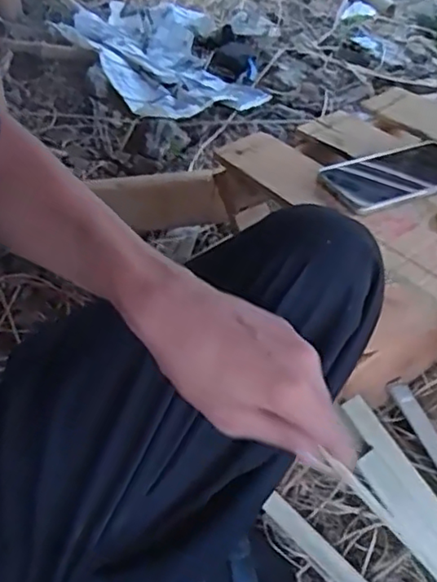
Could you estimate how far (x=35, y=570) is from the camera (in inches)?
16.41

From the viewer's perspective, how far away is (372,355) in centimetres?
74.0

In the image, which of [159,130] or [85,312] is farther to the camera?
[159,130]

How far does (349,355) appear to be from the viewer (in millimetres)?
423

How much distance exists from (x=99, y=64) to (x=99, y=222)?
3.275ft

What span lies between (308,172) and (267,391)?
36.0 cm

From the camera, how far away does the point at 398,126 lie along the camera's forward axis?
2.387 feet

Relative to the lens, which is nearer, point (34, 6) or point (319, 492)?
point (319, 492)

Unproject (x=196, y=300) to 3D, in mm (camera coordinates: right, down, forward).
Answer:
(-12, 6, 348)

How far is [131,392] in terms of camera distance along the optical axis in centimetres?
47.6

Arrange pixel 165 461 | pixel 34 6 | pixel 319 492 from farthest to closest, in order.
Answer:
pixel 34 6, pixel 319 492, pixel 165 461

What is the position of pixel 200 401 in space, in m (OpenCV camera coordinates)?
(-0.010, 0.062, 0.340)

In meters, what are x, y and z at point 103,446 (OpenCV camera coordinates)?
(-0.088, 0.119, 0.466)

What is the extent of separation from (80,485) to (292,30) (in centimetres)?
138.7

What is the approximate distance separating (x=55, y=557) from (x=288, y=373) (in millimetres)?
231

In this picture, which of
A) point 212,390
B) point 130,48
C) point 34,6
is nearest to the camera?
point 212,390

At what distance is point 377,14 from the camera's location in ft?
5.28

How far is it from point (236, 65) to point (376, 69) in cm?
34.1

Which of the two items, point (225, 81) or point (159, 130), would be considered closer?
point (159, 130)

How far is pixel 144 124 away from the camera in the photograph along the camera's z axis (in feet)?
3.80

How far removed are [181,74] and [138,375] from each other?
0.98 metres

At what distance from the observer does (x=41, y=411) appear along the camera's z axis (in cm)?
46.8

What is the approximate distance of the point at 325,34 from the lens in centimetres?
155.3
